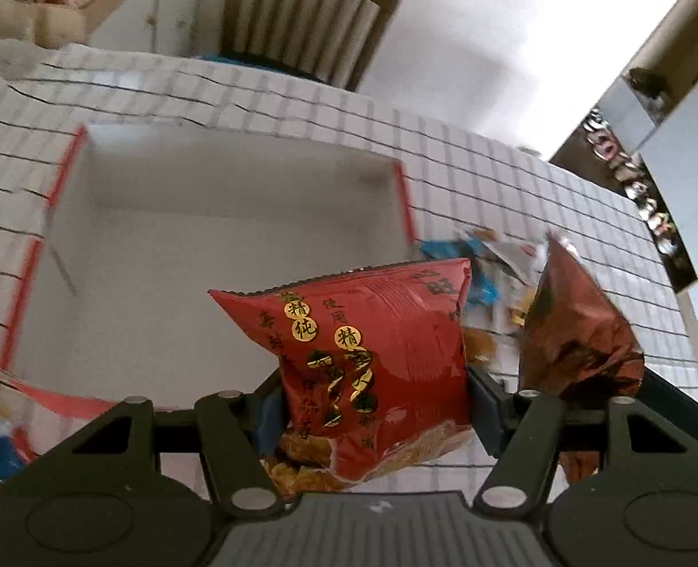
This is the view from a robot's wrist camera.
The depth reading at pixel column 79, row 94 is 16 in.
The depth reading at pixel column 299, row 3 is 36 in.
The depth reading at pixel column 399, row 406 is 4 in.
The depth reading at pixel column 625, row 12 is 32 in.
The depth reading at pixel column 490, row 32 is 38 in.
